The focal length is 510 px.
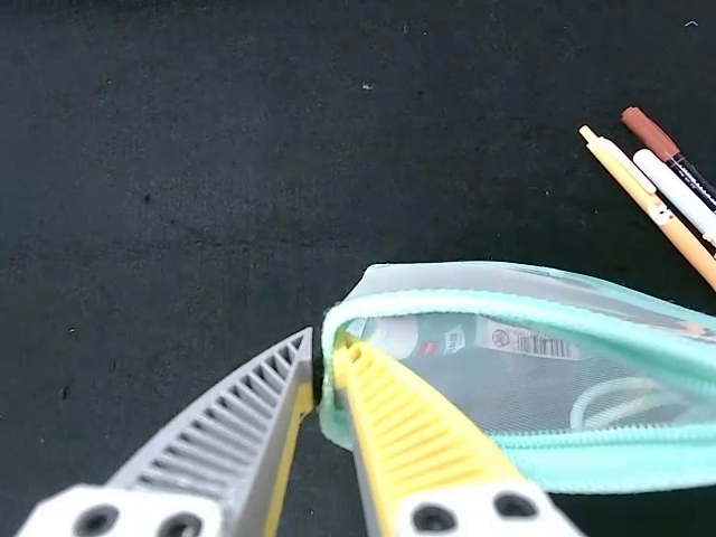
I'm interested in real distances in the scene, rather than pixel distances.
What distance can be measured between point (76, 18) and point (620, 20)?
374 millimetres

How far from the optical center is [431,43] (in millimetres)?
338

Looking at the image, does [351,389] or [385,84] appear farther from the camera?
[385,84]

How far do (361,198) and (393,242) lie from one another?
3.5 centimetres

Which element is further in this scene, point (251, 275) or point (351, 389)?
point (251, 275)

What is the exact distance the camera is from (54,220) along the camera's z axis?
0.344 m

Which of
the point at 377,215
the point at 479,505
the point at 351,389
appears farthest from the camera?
the point at 377,215

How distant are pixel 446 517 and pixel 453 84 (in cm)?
30.6

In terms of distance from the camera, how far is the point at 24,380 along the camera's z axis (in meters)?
0.328

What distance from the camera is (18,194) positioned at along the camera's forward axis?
13.82 inches

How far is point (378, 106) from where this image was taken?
0.334 meters

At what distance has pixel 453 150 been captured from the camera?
1.064ft

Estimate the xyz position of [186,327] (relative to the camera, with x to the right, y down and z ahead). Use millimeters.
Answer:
(-101, 41, 323)

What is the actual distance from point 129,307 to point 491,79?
276 millimetres

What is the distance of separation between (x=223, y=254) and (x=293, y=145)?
0.085m

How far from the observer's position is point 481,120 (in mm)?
326

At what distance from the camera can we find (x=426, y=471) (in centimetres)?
8.4

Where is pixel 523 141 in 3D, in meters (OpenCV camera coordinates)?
(0.111, -0.076, 0.320)

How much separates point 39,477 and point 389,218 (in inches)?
10.65

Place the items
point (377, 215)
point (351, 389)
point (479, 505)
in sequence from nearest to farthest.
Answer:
point (479, 505) < point (351, 389) < point (377, 215)

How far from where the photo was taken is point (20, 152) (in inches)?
14.01

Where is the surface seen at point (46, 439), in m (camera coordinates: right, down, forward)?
(-0.188, 0.111, 0.319)
